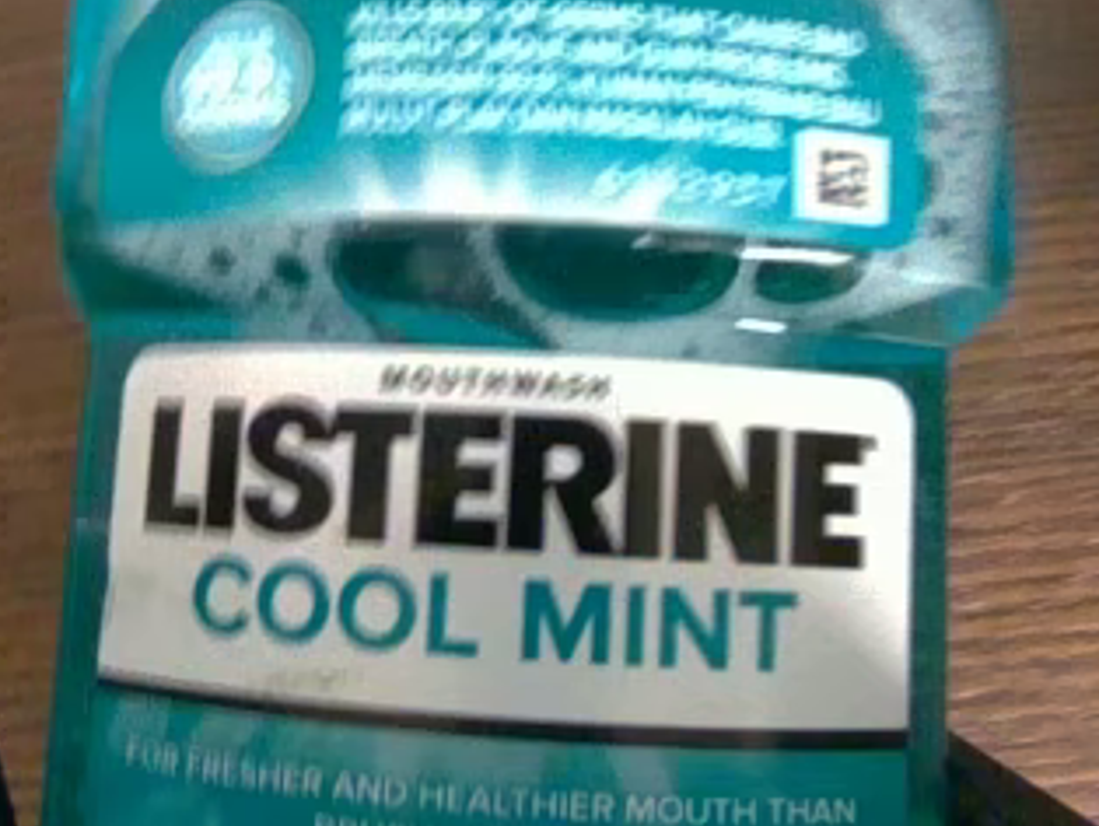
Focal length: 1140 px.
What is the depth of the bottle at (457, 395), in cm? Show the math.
Real size ≈ 6.0 cm
Endpoints: (90, 380), (944, 416)
Apparent size = sqrt((944 - 90)^2 + (416 - 380)^2) = 855 px
Depth = focal length * real size / apparent size = 1140 * 6.0 / 855 = 8.0 cm
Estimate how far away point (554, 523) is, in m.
0.07
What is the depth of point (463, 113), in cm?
7.4
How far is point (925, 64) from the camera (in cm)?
7.8
